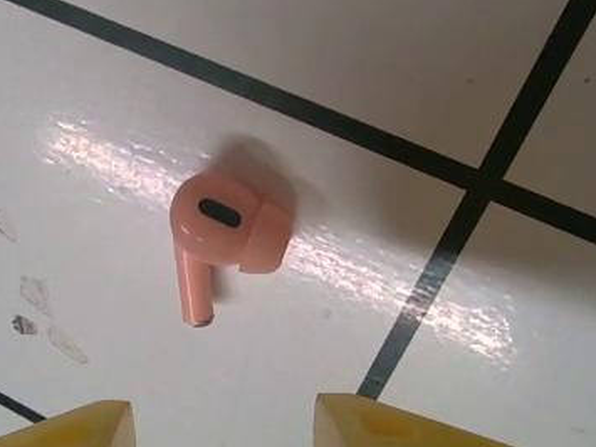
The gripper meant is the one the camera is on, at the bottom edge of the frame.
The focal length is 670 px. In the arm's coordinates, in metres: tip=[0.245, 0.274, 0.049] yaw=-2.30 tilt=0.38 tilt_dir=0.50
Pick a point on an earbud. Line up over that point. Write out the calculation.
Earbud: at (225, 226)
Where the gripper would land: (290, 304)
Offset right in the picture ~ -0.010 m
Offset up in the picture ~ 0.020 m
Picture right, in the arm's axes = (cos(yaw), sin(yaw)) = (cos(-2.30), sin(-2.30)) = (-0.666, -0.746)
Picture up, in the arm's axes = (-sin(yaw), cos(yaw)) = (0.746, -0.666)
Move = offset right * picture right + offset up * picture up = -0.010 * (-0.666, -0.746) + 0.020 * (0.746, -0.666) = (0.022, -0.006) m
Target = tip + move = (0.245, 0.274) + (0.022, -0.006) = (0.267, 0.268) m
Distance to move = sqrt(0.022**2 + (-0.006)**2) = 0.023 m
Lined up already (within 0.02 m)? 0.023 >= 0.02, so no
